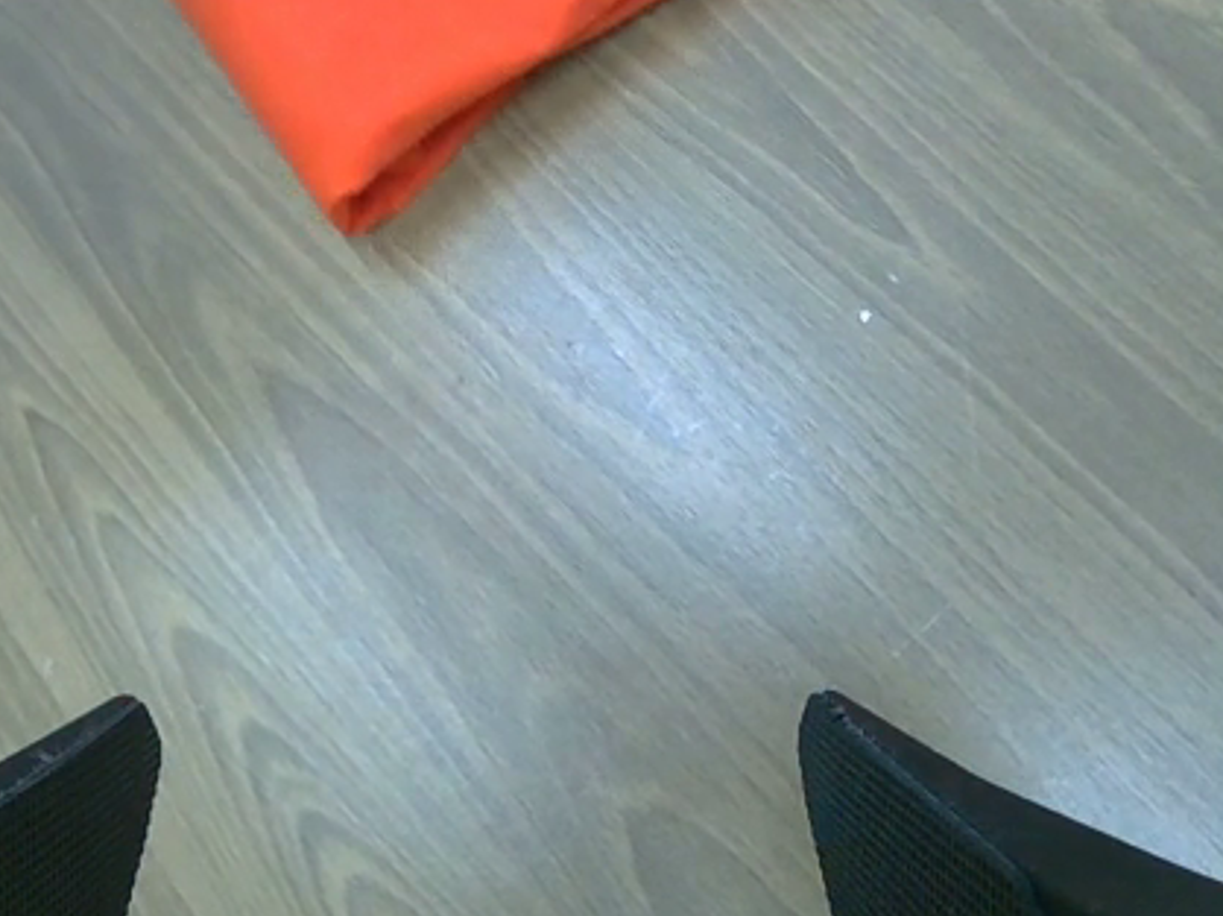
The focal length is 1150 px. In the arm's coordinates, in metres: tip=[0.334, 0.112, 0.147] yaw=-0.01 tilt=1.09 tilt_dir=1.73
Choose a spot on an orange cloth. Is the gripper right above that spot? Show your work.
Orange cloth: pixel (375, 1)
Going straight down, the gripper lands at: (665, 755)
Gap right in the picture ≈ -0.065 m
Gap up in the picture ≈ 0.200 m
Picture right, in the arm's axes = (cos(yaw), sin(yaw)) = (cos(-0.01), sin(-0.01)) = (1.000, -0.010)
Picture up, in the arm's axes = (-sin(yaw), cos(yaw)) = (0.010, 1.000)
Move = gap right × picture right + gap up × picture up = -0.065 × (1.000, -0.010) + 0.200 × (0.010, 1.000) = (-0.063, 0.201) m
Goal = tip + move = (0.334, 0.112) + (-0.063, 0.201) = (0.271, 0.313) m
Distance to move = √((-0.063)² + 0.201²) = 0.211 m
Lined up (within 0.02 m)? 0.211 ≥ 0.02, so no
